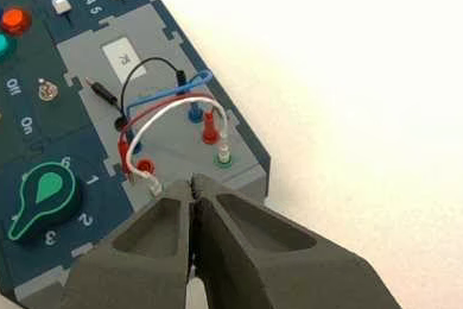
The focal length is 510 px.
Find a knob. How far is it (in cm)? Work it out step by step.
Position in the image: (45, 202)
Endpoints: (15, 212), (79, 178)
Span in the image = √((79 - 15)² + (212 - 178)²) = 72 px
Physical span ≈ 5.1 cm
Depth = focal length × physical span / span in the image = 510 × 5.1 / 72 = 36.1 cm
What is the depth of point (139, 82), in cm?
44.3
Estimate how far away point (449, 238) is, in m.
0.401
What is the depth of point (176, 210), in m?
0.109
